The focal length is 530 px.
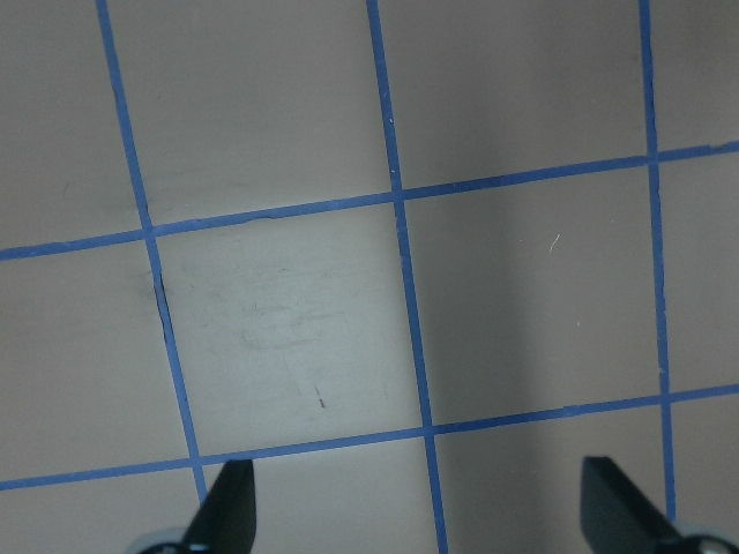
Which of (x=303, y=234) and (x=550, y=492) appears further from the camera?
(x=550, y=492)

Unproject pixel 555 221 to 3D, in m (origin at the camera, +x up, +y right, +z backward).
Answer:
(0.052, 0.173, -0.509)

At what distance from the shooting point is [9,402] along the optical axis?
53.8 cm

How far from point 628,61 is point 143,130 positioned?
0.450 metres

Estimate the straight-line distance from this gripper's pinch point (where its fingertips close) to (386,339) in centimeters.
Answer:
36.8

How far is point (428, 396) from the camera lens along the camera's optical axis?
1.764 feet

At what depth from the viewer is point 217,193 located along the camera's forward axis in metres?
0.505

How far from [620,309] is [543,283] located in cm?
8.1

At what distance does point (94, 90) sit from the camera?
1.608 ft

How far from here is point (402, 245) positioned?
1.684 ft

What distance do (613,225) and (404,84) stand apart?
238mm

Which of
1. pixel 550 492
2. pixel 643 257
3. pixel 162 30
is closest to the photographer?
pixel 162 30

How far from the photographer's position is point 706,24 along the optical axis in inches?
18.88

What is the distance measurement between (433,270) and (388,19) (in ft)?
0.766

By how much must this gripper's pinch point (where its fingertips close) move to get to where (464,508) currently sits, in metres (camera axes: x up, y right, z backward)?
(-0.184, 0.082, -0.397)

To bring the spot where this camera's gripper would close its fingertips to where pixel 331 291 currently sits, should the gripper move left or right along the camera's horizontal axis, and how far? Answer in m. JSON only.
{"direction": "left", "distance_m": 0.053}

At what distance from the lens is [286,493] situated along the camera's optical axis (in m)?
0.555

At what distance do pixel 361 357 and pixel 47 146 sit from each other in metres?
0.358

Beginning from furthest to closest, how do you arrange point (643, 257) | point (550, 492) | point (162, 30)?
point (550, 492) → point (643, 257) → point (162, 30)

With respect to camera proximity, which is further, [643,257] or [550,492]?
[550,492]

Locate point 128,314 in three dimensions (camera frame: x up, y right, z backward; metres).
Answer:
(-0.038, -0.241, -0.524)

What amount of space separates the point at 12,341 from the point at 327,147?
0.367m

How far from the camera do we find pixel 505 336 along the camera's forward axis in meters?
0.527

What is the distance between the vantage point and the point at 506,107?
1.614ft

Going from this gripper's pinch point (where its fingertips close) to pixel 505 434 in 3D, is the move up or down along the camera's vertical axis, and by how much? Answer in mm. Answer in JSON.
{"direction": "down", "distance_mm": 103}

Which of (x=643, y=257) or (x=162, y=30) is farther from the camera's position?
(x=643, y=257)

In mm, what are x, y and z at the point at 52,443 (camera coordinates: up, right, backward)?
(-172, -330, -546)
